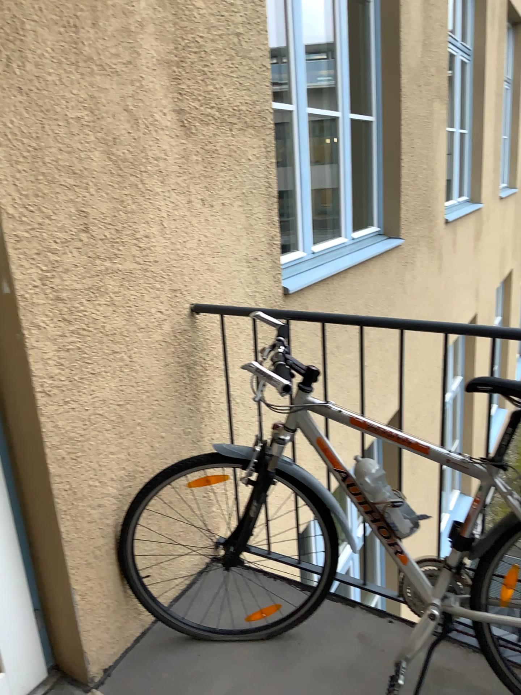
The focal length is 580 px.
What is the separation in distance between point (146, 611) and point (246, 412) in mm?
844

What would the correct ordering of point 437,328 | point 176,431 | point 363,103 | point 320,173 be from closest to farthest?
1. point 437,328
2. point 176,431
3. point 320,173
4. point 363,103

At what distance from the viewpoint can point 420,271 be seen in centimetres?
481

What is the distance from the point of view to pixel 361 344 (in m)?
2.59

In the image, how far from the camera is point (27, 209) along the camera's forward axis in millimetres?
1433

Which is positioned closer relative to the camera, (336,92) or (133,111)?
(133,111)

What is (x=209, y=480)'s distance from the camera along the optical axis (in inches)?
69.3

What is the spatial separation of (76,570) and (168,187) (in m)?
1.22

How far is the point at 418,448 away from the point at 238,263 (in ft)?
3.81

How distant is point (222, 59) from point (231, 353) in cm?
112

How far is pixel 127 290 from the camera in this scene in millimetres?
1777

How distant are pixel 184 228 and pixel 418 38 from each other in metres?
3.26

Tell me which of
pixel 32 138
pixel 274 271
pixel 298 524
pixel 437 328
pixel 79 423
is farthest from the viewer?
pixel 298 524

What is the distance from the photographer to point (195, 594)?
6.86 feet

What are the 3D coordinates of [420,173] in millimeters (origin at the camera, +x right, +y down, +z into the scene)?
(1296, -1334, 4637)

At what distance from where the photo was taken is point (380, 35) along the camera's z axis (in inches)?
154

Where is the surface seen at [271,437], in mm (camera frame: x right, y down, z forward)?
(36, 294, 1746)

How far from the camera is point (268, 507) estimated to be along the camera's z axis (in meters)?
2.85

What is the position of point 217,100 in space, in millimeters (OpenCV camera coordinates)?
(-154, -873, 2104)

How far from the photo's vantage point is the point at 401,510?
1.60 meters

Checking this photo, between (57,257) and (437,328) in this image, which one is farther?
(437,328)

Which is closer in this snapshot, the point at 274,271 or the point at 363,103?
the point at 274,271

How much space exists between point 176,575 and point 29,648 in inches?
21.5
